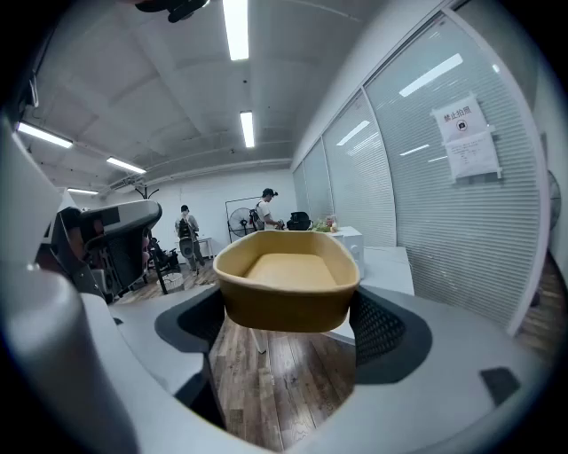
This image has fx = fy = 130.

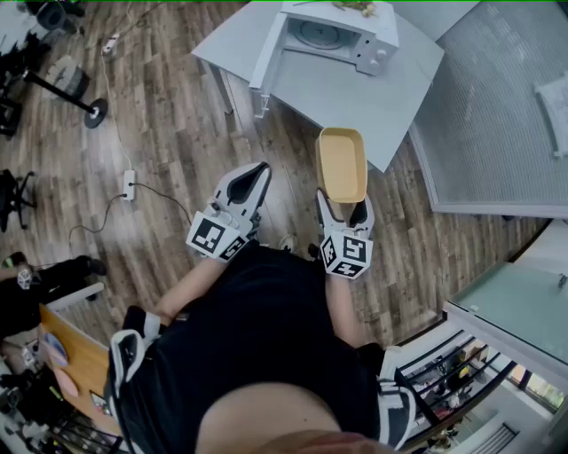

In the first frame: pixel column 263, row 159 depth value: 3.93 m
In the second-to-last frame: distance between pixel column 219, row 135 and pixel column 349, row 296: 4.74 m
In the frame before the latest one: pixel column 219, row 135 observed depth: 3.39 m
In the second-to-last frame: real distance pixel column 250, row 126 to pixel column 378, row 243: 2.96 m
